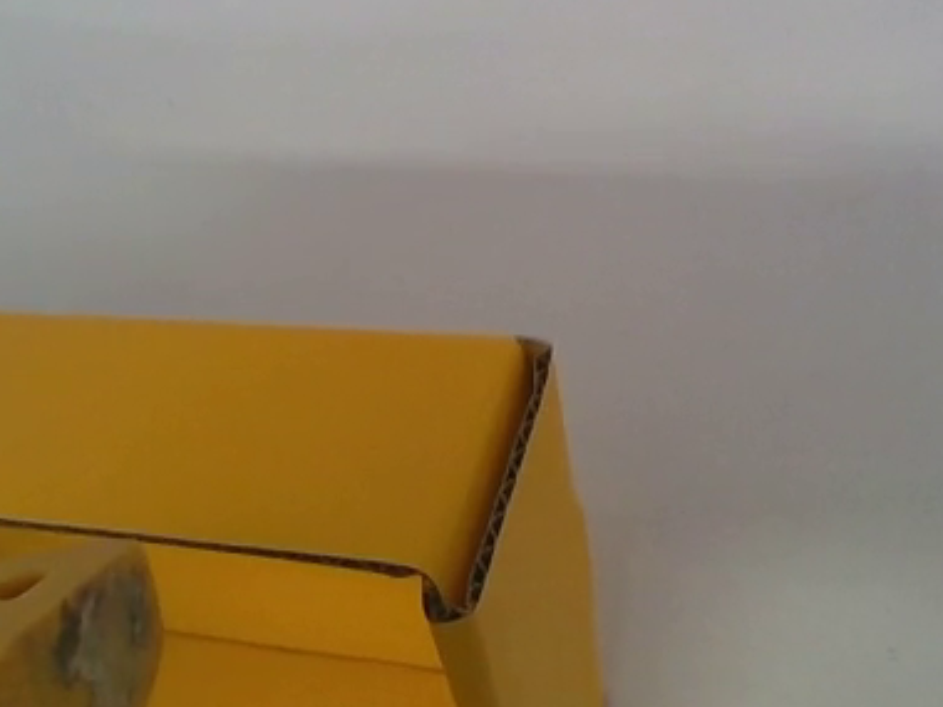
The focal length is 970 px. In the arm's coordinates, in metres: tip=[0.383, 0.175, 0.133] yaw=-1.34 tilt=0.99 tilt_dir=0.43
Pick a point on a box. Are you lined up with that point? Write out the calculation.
Box: at (353, 509)
Going straight down, the gripper lands at: (737, 682)
Gap right in the picture ≈ -0.027 m
Gap up in the picture ≈ 0.012 m
Picture right, in the arm's axes = (cos(yaw), sin(yaw)) = (cos(-1.34), sin(-1.34)) = (0.229, -0.973)
Picture up, in the arm's axes = (-sin(yaw), cos(yaw)) = (0.973, 0.229)
Move = gap right * picture right + gap up * picture up = -0.027 * (0.229, -0.973) + 0.012 * (0.973, 0.229) = (0.005, 0.029) m
New position = tip + move = (0.383, 0.175) + (0.005, 0.029) = (0.388, 0.204) m
Distance to move = sqrt(0.005^2 + 0.029^2) = 0.029 m
Lined up (within 0.02 m)? 0.029 >= 0.02, so no
